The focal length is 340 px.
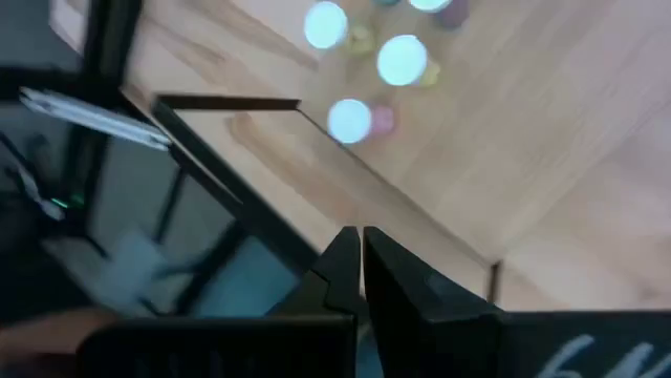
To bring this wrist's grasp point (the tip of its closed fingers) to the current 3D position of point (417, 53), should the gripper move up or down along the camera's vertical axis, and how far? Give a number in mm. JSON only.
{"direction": "up", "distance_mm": 90}

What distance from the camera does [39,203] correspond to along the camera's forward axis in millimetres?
529

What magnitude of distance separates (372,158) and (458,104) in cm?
7.4

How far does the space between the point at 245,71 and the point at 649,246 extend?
1.237 feet

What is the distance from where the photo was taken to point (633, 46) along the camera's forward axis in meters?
0.19

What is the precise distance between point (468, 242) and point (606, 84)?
127 millimetres

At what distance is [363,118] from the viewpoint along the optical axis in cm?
20.1

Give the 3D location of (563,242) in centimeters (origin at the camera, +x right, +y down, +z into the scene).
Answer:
(17.6, 4.2, 25.8)

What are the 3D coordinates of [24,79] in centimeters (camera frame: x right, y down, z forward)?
(-34.3, -12.0, 37.8)

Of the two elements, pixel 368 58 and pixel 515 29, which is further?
pixel 368 58

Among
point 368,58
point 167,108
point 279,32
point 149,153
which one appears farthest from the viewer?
point 149,153

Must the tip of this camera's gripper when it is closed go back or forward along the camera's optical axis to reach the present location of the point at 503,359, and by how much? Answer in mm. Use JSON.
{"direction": "back", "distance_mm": 73}

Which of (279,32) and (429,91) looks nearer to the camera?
(429,91)

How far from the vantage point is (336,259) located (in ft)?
0.26

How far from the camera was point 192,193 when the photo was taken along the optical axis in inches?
18.69

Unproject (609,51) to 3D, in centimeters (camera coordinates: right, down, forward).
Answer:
(15.7, -7.6, 19.1)

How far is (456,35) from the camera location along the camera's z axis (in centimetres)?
22.5

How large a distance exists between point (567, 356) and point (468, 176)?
0.712 feet

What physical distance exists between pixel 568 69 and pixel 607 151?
0.05 metres

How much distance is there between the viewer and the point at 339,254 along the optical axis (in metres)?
0.08

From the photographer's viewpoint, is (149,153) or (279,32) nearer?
(279,32)

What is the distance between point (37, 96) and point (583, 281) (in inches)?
22.52

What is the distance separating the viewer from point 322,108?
281 mm

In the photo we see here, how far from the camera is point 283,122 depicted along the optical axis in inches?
14.01

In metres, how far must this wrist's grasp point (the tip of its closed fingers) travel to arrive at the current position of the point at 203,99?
0.15

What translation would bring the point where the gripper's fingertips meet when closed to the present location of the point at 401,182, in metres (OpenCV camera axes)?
(0.042, -0.022, 0.153)

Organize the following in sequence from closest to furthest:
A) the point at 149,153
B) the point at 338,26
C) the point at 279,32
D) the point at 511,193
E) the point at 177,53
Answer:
the point at 338,26 → the point at 511,193 → the point at 279,32 → the point at 177,53 → the point at 149,153
